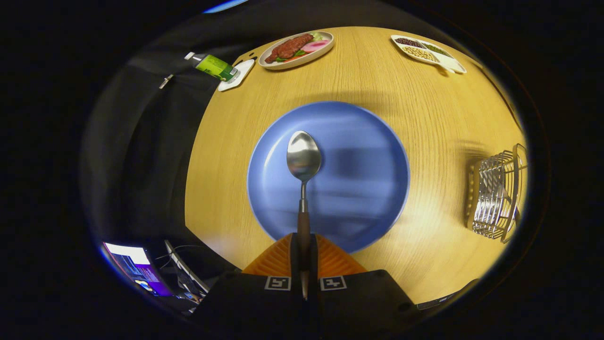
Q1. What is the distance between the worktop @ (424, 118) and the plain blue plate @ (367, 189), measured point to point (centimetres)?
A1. 13.3 centimetres or so.

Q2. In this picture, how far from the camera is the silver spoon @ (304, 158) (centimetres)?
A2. 18.5 centimetres, roughly.

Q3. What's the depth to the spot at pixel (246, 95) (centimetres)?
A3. Looks like 29.6 centimetres.

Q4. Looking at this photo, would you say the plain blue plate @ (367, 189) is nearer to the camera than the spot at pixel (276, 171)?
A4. yep

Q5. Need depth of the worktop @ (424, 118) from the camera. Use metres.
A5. Roughly 0.140 metres from the viewpoint.

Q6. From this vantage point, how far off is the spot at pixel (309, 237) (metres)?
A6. It's 0.129 metres away.

